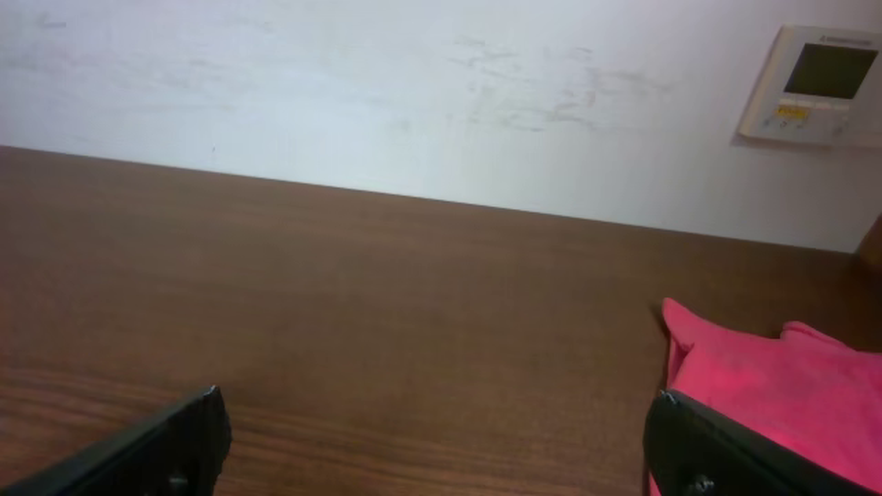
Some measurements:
For the red-orange T-shirt near (786, 386), what's the left/right correction for the gripper in inches? Digits only. Use signs: + is left.
Answer: -10.9
How far past the fingertips, in the pointing direction, is the red-orange T-shirt near (786, 386) in inches? Digits only.
Answer: 8.1
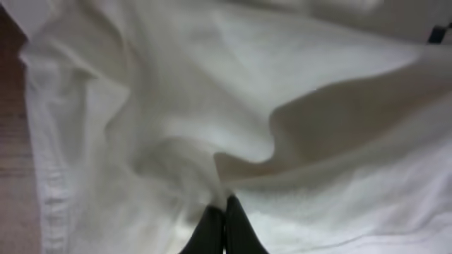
For the white cloth near (141, 106), what's the left/right correction for the gripper in inches? Digits only. Positive means left.
Answer: +1.4
How far past the fingertips, in the pointing direction, is the white cloth near (141, 106) in inches? Digits only.
Answer: 0.7
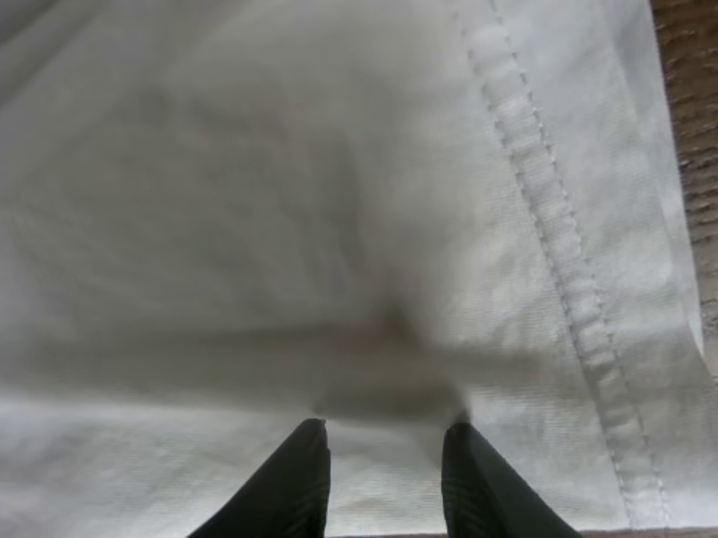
For the stitched hem near (554, 224), what's the left/right correction for the gripper in inches? Digits only. Use signs: + is left.
Answer: -1.2
How far past the fingertips, in the pointing direction, is the stitched hem near (554, 224) in inches? Digits only.
Answer: 0.4
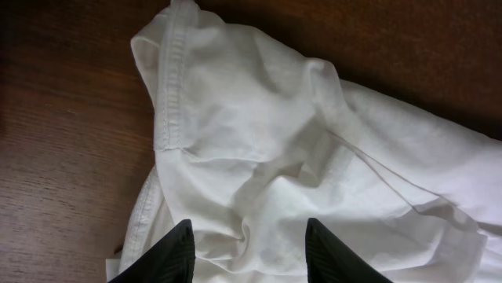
For the hem near (171, 86), what's the left/right correction for the gripper in inches? Digits only. Positive means left.
Answer: +1.6
How far past the fingertips, in the pointing direction, is the hem near (171, 86) in inches? Digits only.
Answer: 2.3
